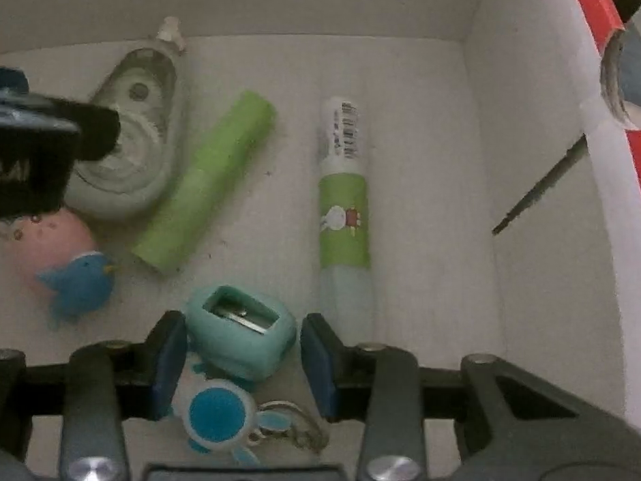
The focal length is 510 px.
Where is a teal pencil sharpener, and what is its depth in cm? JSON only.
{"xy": [242, 332], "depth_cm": 15.5}
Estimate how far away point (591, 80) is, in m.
0.107
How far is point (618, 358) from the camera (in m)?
0.091
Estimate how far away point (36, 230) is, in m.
0.172
